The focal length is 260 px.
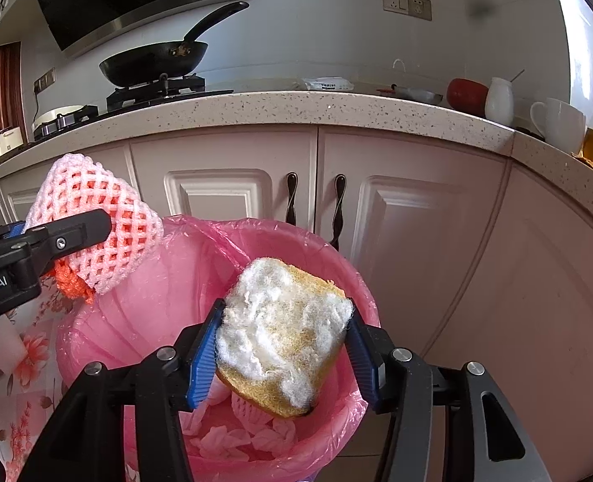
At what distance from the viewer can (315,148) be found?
310 mm

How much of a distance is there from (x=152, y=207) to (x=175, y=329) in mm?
222

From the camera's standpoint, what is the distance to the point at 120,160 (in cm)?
33.5

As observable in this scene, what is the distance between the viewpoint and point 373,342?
8.4cm

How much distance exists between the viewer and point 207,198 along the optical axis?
0.36 metres

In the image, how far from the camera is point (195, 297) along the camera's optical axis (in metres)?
0.28

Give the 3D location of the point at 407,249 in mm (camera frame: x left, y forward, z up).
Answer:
(-176, 381, -14)

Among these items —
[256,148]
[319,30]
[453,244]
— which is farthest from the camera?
[319,30]

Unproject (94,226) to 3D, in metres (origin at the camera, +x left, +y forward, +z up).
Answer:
(0.105, 0.104, 0.008)

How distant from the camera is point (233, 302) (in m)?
0.11

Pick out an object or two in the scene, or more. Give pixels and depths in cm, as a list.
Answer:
- soft frayed sponge [282, 333]: 9.6 cm
- pink-lined bin [165, 283]: 24.6 cm

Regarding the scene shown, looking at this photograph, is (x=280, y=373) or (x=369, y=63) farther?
(x=369, y=63)

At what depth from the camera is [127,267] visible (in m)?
0.14

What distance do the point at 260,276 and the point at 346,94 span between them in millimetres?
229

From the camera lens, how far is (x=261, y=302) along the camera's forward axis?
103 millimetres

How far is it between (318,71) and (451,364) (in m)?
0.88

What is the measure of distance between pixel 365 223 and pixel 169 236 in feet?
0.86

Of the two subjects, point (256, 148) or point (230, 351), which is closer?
point (230, 351)
